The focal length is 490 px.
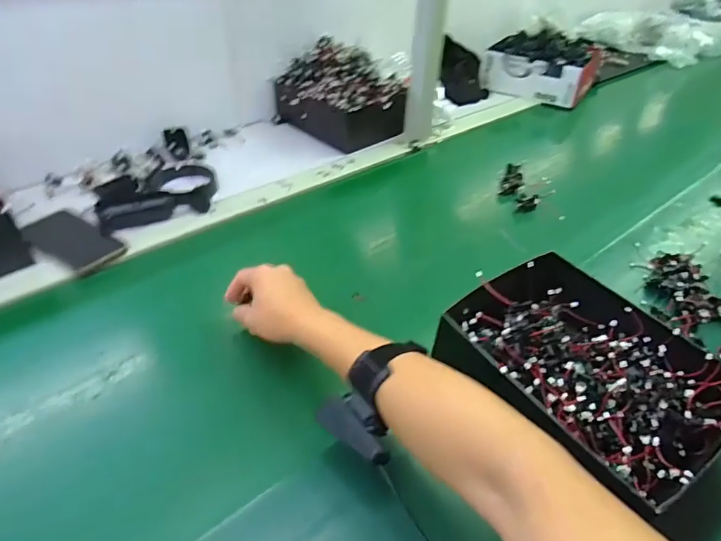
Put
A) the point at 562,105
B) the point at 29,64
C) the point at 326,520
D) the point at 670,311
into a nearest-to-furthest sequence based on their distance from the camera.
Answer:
the point at 326,520, the point at 670,311, the point at 29,64, the point at 562,105

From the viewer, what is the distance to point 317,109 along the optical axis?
36.32 inches

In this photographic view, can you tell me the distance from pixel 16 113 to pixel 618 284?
1.131 meters

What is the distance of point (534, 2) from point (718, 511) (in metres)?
1.310

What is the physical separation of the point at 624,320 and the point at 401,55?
674 mm

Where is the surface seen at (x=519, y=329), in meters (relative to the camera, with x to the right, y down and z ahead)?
(0.155, 0.057, 0.475)

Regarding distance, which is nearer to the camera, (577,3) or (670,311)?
(670,311)

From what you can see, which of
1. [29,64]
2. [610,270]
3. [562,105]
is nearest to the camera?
[610,270]

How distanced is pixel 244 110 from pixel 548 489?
0.922 meters

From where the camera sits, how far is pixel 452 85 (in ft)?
3.875

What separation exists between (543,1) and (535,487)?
141.7cm

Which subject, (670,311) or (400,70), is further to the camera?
(400,70)

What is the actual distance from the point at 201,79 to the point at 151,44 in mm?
108

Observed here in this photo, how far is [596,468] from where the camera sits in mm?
372

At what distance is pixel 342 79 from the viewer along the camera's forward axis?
35.73 inches

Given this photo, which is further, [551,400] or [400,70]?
[400,70]

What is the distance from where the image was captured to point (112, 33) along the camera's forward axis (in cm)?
94.1

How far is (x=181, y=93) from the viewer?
39.82 inches

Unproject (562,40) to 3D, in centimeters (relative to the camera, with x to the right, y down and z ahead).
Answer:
(49.2, -56.0, 118.7)

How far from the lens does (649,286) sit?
2.135ft

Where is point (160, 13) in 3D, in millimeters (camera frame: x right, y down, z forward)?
(-383, -492, 931)

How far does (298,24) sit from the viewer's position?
37.16 inches

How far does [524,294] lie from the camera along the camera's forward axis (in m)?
0.554
